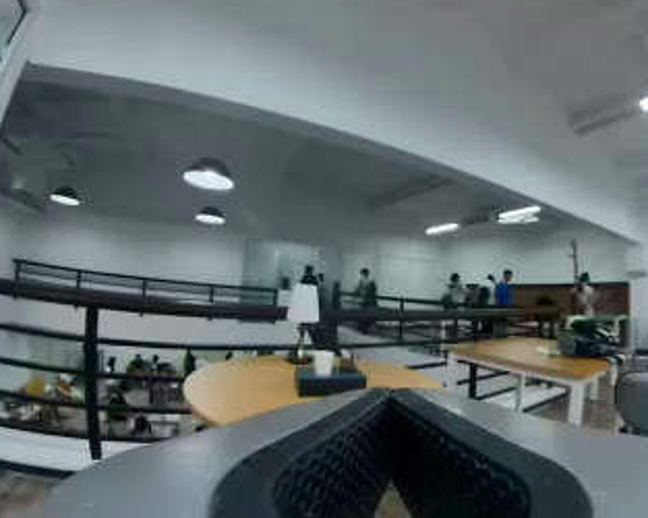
Prompt: checking depth order, pixel (601, 77) or pixel (106, 160) nearer the camera?
Response: pixel (601, 77)

Prompt: From the camera's point of view, how much farther is pixel (384, 253) than pixel (572, 177)? In meters, please. Just the number.
Response: 4.26

Prompt: I'd like to know how much farther pixel (446, 202) is than pixel (406, 50) from where the camera is. In meters, please. Just the number.
Response: 4.27

